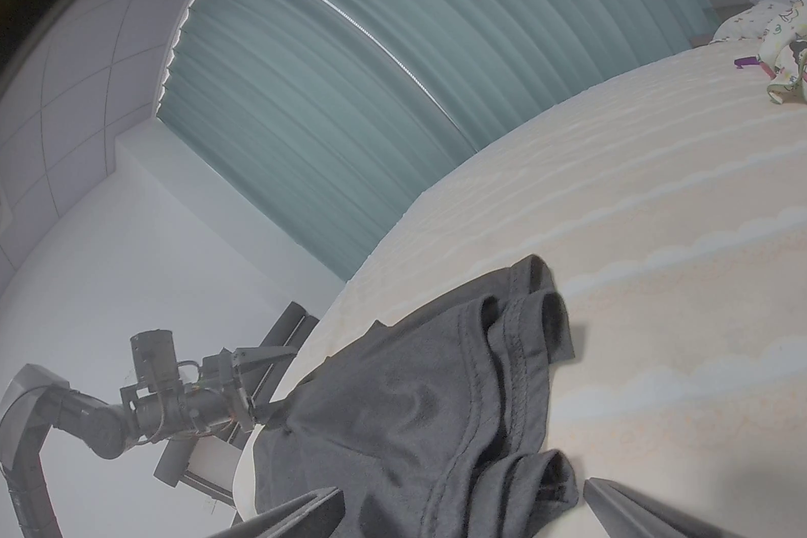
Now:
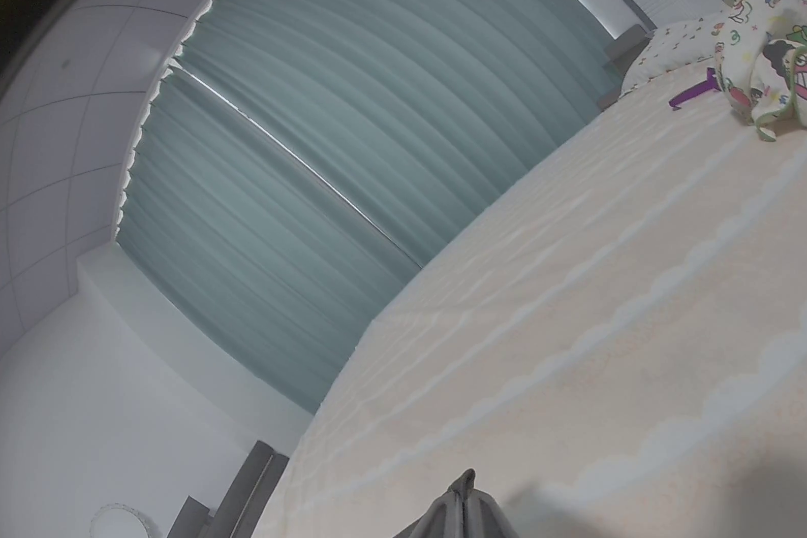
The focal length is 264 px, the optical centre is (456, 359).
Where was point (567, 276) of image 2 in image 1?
[602, 147]
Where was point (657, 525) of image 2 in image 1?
[614, 219]
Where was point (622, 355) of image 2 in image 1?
[617, 175]
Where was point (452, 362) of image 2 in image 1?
[510, 193]
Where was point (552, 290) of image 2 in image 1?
[589, 154]
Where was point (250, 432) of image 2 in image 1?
[286, 293]
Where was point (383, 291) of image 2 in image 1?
[436, 170]
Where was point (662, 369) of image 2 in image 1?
[634, 178]
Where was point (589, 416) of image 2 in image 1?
[591, 195]
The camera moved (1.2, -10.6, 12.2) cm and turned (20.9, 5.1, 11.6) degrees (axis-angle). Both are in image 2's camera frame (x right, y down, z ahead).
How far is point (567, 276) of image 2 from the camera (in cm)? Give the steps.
Same point in image 1: (602, 147)
Lens distortion: too large to triangulate
Depth by eye ≈ 20.3 cm
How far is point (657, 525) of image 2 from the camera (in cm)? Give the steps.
Same point in image 1: (614, 219)
Lens distortion: too large to triangulate
Depth by eye ≈ 6.4 cm
